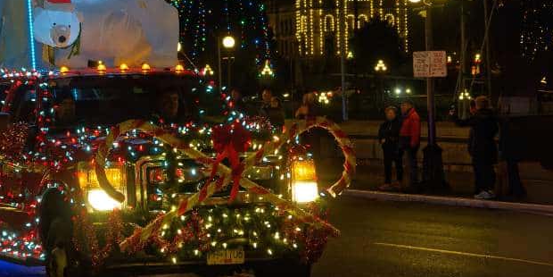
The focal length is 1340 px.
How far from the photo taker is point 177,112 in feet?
38.6

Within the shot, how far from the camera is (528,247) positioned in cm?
1469

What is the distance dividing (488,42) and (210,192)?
148 feet

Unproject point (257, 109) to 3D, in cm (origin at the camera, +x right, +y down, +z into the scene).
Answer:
(-38, -57, 2621)

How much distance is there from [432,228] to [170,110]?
6277mm

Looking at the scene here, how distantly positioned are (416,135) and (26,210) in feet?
41.1

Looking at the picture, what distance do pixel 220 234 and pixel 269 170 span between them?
2.17 ft

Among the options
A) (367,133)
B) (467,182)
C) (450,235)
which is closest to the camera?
(450,235)

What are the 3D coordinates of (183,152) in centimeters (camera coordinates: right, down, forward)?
(-68, 10, 981)

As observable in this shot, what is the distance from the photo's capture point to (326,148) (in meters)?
28.8

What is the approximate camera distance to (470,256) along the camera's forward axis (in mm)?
13877

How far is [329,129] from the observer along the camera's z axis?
10.6 meters

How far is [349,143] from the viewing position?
35.4 ft

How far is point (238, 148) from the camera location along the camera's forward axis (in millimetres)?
9894

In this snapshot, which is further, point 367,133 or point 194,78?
point 367,133

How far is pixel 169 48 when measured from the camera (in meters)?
20.1

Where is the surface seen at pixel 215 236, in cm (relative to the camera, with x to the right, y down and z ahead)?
(-45, 72, 987)

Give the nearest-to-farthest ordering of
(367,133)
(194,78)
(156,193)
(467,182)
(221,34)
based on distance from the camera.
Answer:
(156,193) → (194,78) → (467,182) → (367,133) → (221,34)

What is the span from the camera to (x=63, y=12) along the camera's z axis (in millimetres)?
19598

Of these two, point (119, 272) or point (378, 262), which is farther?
point (378, 262)

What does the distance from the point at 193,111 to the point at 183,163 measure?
213 centimetres

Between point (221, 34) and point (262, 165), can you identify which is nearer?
point (262, 165)

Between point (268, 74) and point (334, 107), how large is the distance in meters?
10.4
